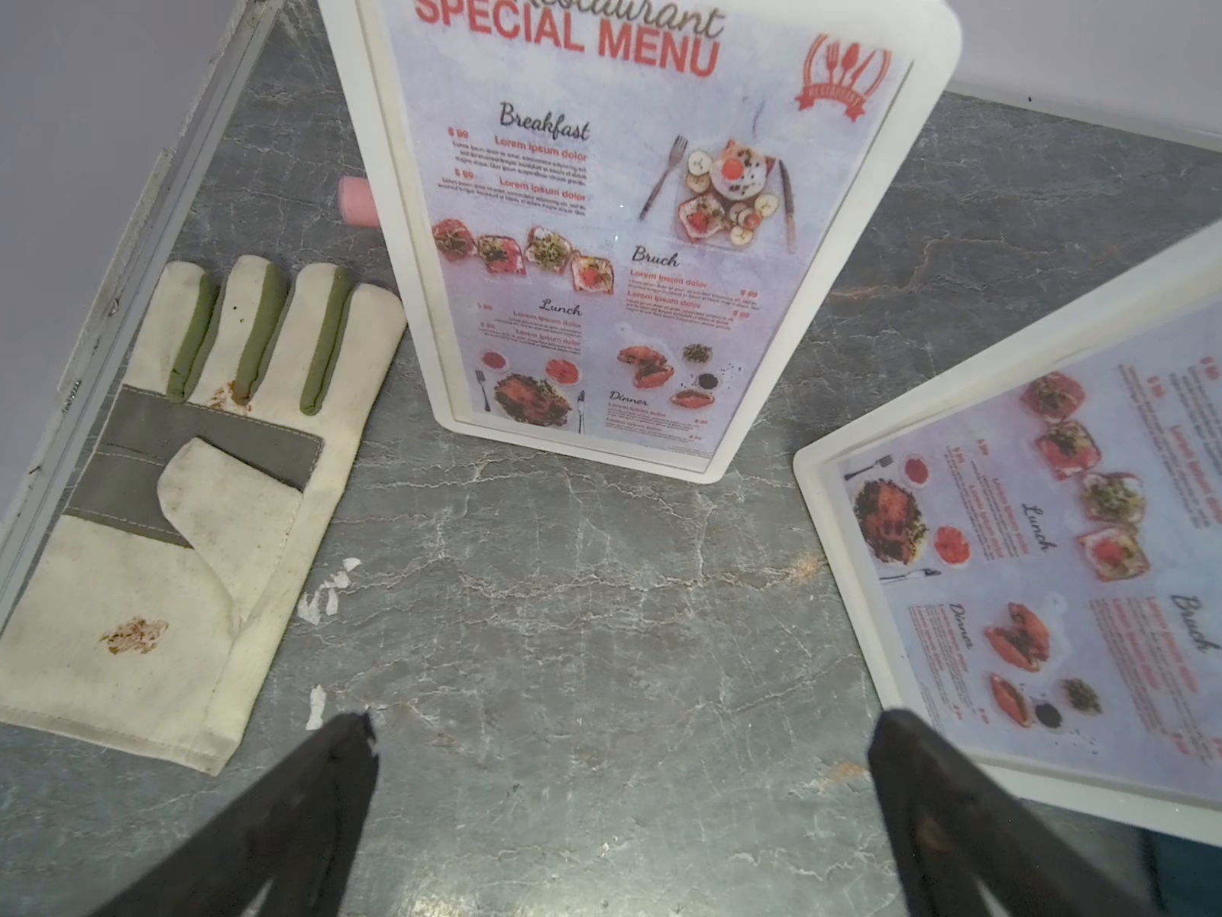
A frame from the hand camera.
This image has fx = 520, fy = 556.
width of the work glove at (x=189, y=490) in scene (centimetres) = 13.6
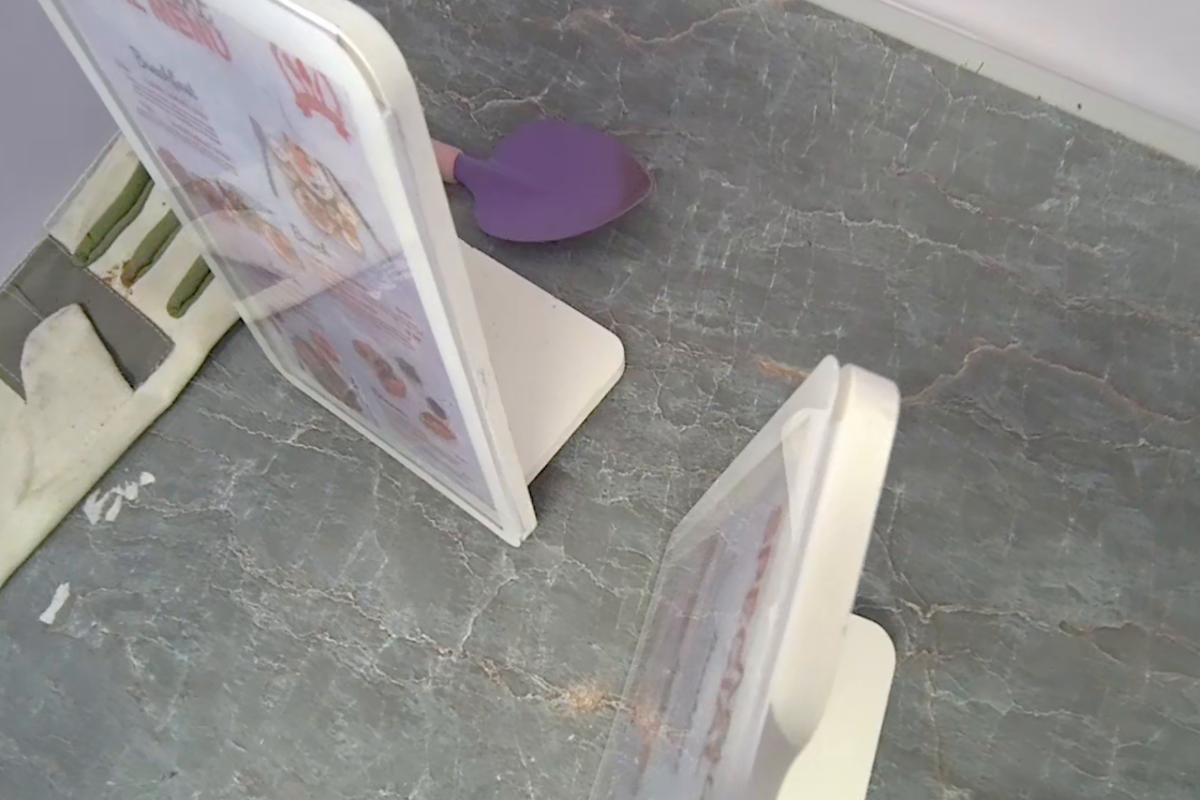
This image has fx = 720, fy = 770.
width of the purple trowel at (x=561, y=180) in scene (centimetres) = 9.5
